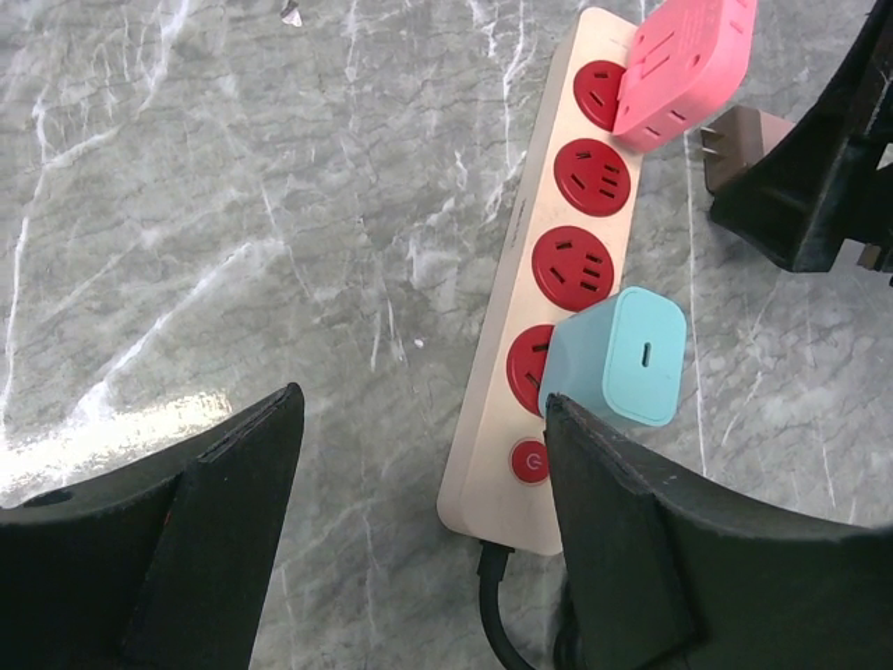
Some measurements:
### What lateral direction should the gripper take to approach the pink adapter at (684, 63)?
right

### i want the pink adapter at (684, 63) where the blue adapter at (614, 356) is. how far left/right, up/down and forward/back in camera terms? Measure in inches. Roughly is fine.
left 2 in, down 4 in, back 1 in

